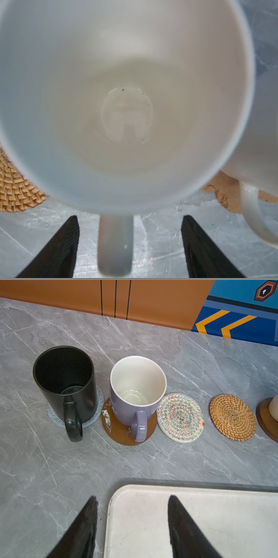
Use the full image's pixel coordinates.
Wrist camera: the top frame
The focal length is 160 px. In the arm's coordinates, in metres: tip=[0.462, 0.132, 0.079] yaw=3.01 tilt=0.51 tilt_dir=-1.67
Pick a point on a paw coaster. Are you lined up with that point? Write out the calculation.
Paw coaster: pixel (226, 195)
Spot straight below the gripper: (132, 190)
Gap right in the picture: about 0.093 m
Gap up in the picture: about -0.003 m
Picture right, in the arm's axes = (cos(yaw), sin(yaw)) = (cos(3.01), sin(3.01)) = (-0.991, 0.131)
Picture up, in the arm's axes = (-sin(yaw), cos(yaw)) = (-0.131, -0.991)
Move = gap right * picture right + gap up * picture up = 0.093 * (-0.991, 0.131) + (-0.003) * (-0.131, -0.991) = (-0.092, 0.015) m
Target = tip + move = (0.462, 0.132) + (-0.092, 0.015) = (0.370, 0.147) m
Length of the move = sqrt((-0.092)^2 + 0.015^2) = 0.093 m
Lined up (within 0.02 m)? 0.093 >= 0.02, so no
